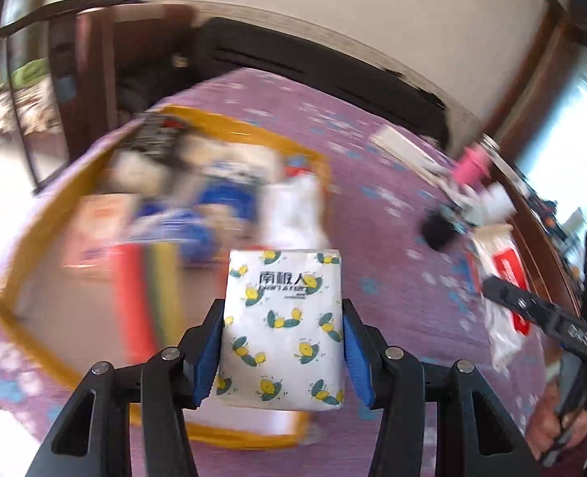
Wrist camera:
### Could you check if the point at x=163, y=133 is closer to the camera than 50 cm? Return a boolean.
True

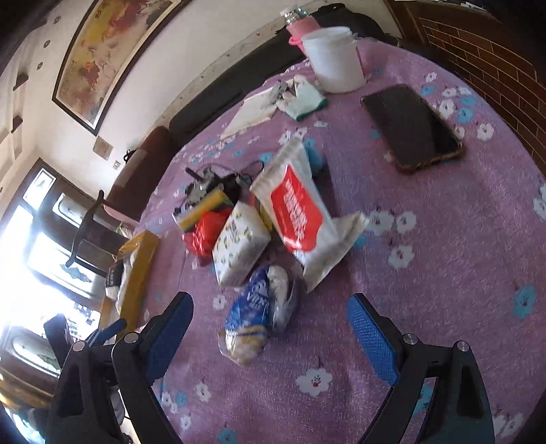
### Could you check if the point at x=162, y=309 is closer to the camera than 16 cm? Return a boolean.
False

